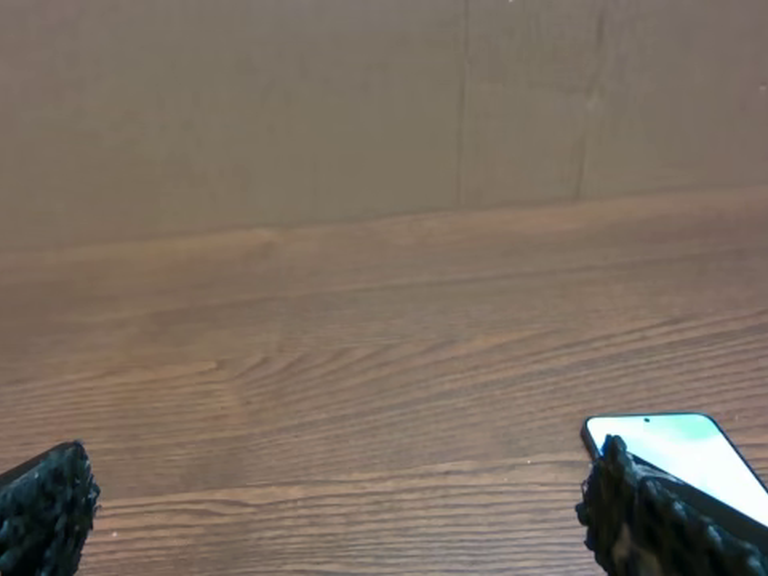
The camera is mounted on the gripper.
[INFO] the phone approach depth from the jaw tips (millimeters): 151
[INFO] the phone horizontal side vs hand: right
